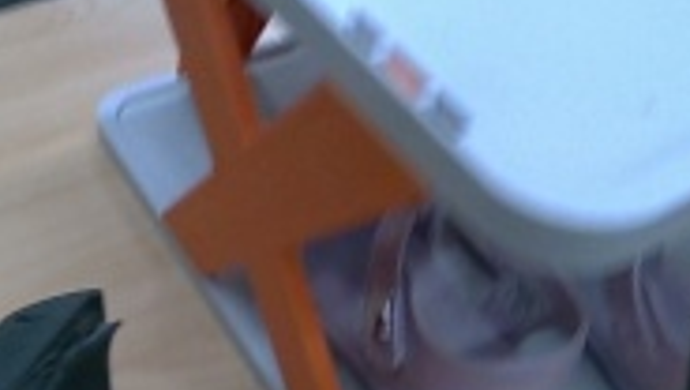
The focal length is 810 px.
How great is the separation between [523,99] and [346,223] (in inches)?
2.56

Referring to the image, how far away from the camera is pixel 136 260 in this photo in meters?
0.331

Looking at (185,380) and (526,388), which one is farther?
(185,380)

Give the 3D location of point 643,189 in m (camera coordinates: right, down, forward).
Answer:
(0.050, -0.001, 0.141)

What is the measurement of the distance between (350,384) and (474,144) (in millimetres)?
169

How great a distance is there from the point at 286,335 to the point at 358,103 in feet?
0.358

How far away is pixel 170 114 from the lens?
38.0cm

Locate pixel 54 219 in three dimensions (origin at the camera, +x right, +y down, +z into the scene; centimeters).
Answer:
(-12.4, 1.1, 34.1)

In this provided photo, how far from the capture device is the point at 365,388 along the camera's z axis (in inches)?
11.44

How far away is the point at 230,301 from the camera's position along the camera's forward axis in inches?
12.20

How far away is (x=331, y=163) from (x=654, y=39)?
77mm

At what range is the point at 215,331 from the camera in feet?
1.022

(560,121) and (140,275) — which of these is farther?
(140,275)

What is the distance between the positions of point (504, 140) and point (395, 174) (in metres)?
0.043

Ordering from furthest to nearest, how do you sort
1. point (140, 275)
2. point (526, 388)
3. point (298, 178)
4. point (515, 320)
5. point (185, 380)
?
point (140, 275) > point (185, 380) > point (515, 320) > point (526, 388) > point (298, 178)

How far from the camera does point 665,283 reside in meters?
0.279

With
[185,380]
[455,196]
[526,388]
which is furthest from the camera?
[185,380]

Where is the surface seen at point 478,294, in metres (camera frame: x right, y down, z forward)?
(0.044, 0.034, 0.271)

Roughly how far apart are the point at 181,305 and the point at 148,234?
40mm

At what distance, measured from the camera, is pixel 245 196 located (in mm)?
248

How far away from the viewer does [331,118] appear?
0.198m

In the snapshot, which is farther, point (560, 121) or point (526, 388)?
point (526, 388)

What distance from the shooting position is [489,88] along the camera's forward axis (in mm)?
156
